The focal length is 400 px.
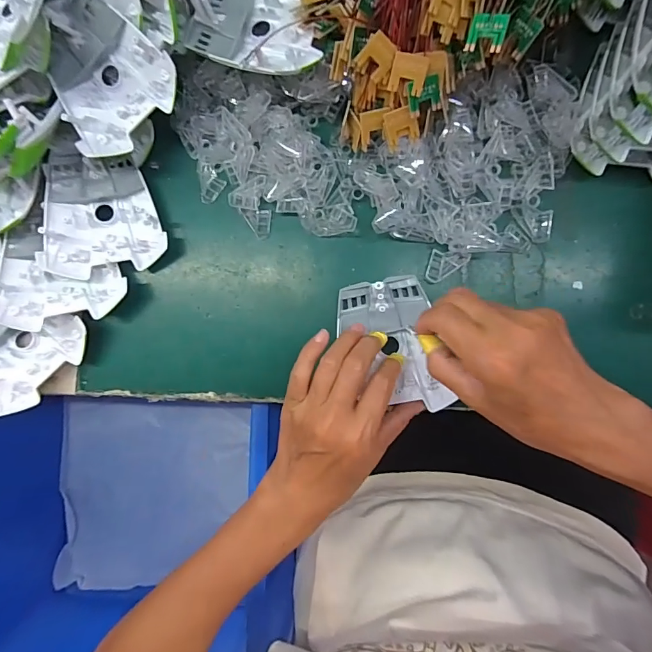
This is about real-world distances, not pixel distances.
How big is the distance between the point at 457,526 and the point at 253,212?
33.9cm

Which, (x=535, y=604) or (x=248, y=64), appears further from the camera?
(x=535, y=604)

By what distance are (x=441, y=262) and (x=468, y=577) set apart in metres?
0.256

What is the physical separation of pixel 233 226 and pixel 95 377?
18.9 cm

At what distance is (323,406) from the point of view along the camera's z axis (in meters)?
0.286

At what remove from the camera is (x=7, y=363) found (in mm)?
363

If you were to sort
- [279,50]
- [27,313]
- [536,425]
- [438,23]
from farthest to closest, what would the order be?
1. [27,313]
2. [279,50]
3. [438,23]
4. [536,425]

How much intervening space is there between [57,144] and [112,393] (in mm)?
228

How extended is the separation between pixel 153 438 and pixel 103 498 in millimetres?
152

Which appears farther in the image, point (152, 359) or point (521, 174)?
point (152, 359)

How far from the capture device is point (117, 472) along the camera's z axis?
2.635 ft

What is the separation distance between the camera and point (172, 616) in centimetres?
30.8

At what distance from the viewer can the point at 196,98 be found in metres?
0.350

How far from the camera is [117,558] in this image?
808 mm

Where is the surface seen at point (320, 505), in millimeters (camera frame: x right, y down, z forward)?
(-4, 125, 300)

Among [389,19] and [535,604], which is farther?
[535,604]

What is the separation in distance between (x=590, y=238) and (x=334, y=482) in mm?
283

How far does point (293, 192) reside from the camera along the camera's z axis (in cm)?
34.2

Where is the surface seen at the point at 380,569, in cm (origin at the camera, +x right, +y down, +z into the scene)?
(4.8, 21.5, 38.2)

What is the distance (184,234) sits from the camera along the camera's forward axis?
375 mm

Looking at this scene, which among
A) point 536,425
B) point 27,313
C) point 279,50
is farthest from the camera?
point 27,313

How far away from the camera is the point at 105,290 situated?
0.359 meters

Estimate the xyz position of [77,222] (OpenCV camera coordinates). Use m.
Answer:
(-0.219, -0.093, 0.349)
